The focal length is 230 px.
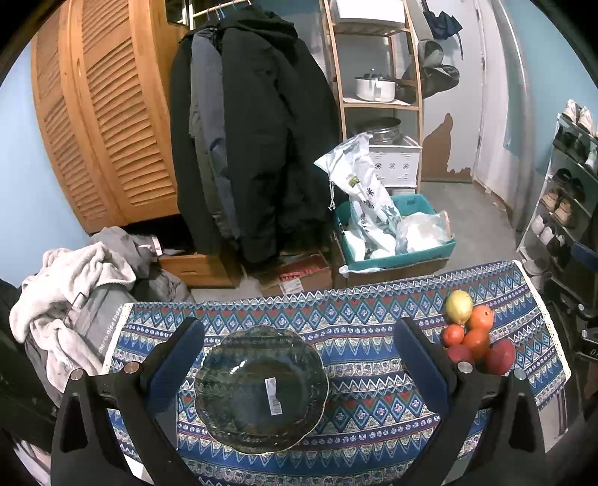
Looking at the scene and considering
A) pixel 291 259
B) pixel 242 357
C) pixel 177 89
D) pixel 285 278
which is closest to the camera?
pixel 242 357

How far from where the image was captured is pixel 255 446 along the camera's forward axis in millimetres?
249

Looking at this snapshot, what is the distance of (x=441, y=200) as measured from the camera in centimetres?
136.5

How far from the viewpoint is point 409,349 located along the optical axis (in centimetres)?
8.8

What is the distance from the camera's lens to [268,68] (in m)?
0.436

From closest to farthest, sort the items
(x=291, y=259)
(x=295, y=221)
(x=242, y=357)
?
(x=242, y=357), (x=295, y=221), (x=291, y=259)

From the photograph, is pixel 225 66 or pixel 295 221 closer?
pixel 225 66

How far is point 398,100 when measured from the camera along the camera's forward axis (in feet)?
2.256

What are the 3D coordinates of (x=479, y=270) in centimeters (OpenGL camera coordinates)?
(46.7, -4.7, -45.2)

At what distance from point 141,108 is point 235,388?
30.68 inches

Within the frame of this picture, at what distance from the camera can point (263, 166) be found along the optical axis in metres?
0.516

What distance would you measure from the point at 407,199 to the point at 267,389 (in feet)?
2.466

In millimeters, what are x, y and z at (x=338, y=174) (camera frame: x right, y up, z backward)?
(100, 193, -541)

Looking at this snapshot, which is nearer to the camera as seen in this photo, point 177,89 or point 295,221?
point 177,89

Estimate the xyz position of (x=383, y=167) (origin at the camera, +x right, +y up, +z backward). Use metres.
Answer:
(0.303, 0.297, -0.728)

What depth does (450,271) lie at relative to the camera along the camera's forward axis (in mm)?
467

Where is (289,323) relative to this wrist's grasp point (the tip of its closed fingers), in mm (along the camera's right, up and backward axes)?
(-16, -114, -329)

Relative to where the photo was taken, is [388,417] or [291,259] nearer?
[388,417]

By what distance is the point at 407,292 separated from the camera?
45.5cm

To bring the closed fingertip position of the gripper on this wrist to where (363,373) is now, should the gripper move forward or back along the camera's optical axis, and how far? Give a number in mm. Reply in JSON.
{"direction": "forward", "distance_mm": 219}

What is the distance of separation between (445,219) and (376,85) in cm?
49.8

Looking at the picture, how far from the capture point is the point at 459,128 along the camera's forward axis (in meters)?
1.218

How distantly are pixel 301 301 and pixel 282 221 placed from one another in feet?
1.056

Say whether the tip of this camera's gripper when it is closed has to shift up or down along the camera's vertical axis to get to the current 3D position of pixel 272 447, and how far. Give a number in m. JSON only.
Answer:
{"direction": "down", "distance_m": 0.253}

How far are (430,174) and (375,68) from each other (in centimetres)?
109.6

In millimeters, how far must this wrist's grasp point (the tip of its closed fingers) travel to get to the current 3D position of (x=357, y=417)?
296

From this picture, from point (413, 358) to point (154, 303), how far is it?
615mm
